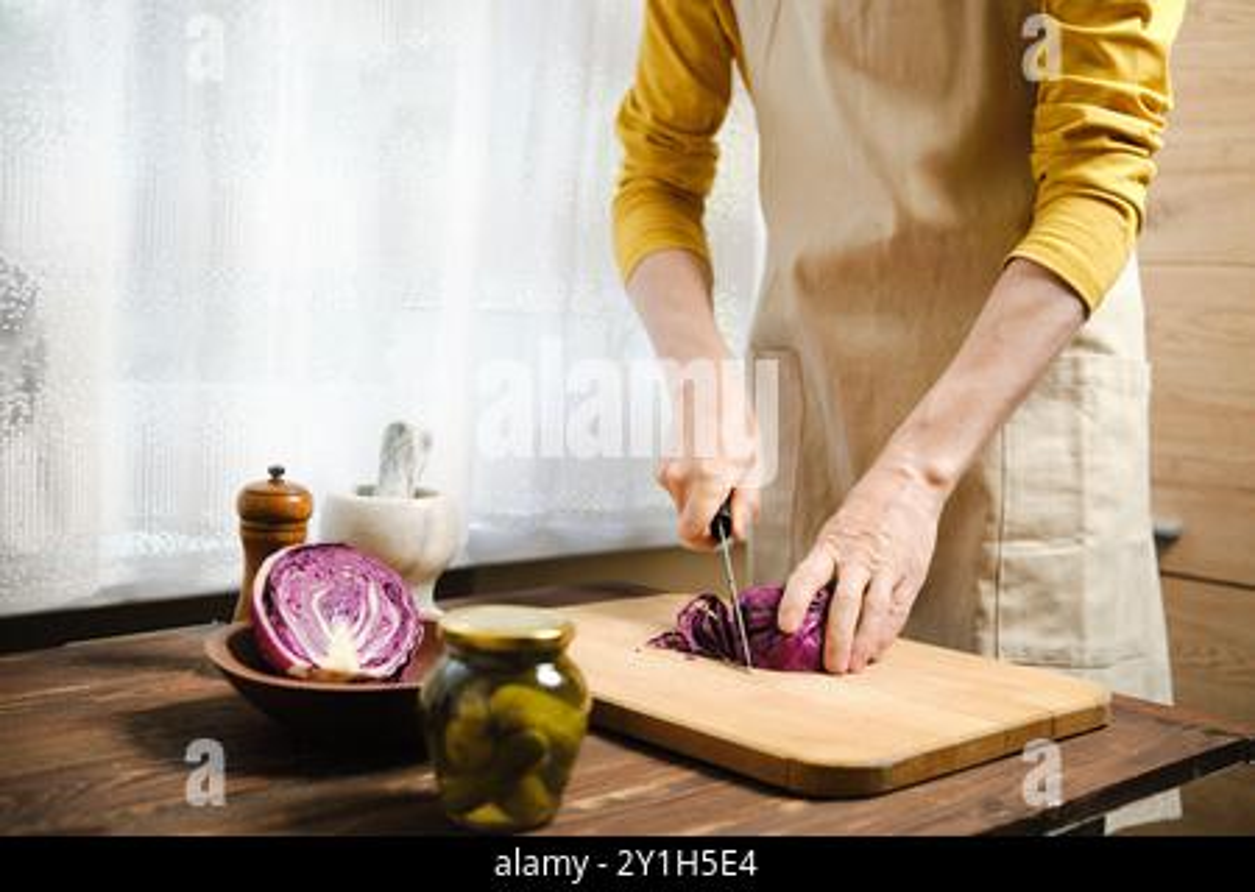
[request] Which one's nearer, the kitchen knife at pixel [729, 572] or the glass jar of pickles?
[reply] The glass jar of pickles
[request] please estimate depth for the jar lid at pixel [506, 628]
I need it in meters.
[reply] 1.40 metres
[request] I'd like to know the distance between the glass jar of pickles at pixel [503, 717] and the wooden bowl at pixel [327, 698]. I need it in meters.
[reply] 0.19 metres
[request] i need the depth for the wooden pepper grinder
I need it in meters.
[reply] 1.83 metres
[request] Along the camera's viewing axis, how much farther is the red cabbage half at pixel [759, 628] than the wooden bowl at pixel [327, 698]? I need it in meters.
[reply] 0.31 metres
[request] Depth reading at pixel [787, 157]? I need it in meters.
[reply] 2.24 metres
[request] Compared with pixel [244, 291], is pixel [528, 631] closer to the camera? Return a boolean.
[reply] True
